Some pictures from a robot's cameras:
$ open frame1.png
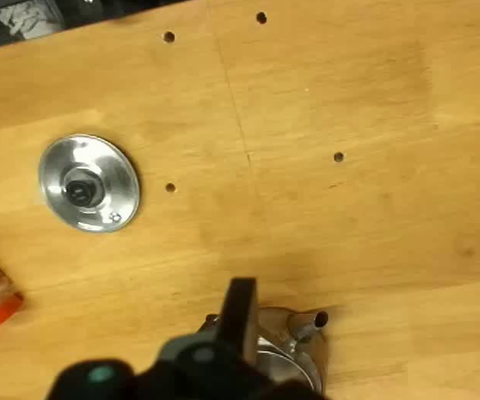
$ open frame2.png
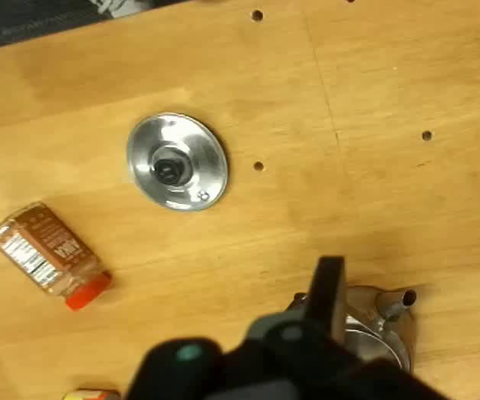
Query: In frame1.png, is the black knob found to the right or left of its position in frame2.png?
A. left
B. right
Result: A.
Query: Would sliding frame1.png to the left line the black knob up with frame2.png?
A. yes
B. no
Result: B.
